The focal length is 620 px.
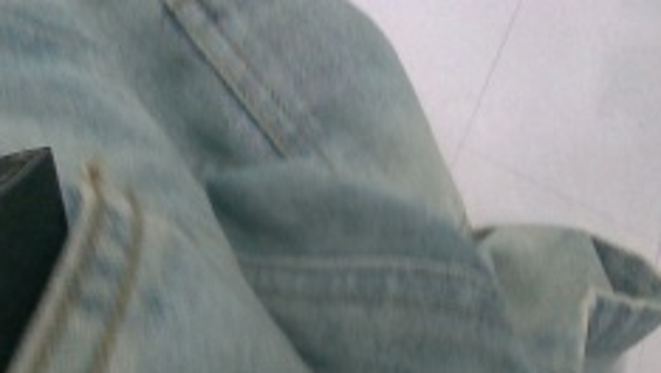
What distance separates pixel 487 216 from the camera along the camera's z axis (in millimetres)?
241

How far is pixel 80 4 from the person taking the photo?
160 mm

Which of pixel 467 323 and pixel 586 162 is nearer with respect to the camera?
pixel 467 323

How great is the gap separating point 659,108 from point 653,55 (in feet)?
0.118

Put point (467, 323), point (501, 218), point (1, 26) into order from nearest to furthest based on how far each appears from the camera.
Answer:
point (467, 323)
point (1, 26)
point (501, 218)

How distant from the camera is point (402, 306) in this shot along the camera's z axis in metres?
0.118

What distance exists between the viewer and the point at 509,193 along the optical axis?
0.249 metres

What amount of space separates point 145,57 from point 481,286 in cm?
10.8

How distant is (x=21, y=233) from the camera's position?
0.245 feet

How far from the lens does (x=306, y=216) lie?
13.9cm

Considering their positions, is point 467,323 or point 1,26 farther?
point 1,26

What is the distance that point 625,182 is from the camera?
264 mm

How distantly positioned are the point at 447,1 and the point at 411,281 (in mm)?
219

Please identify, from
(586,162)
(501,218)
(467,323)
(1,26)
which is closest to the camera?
(467,323)

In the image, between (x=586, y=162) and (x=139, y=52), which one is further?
(x=586, y=162)

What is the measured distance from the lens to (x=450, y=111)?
26.7cm

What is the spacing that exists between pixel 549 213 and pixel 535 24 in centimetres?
11.0

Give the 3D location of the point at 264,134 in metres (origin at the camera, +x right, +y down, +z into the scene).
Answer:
(-0.017, -0.014, 0.163)

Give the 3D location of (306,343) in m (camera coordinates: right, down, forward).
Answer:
(-0.005, 0.034, 0.129)

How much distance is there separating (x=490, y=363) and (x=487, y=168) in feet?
0.506

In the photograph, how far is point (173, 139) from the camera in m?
0.167

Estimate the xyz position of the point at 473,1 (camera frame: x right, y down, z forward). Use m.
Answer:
(0.071, -0.091, 0.309)

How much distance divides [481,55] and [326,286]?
0.192 metres
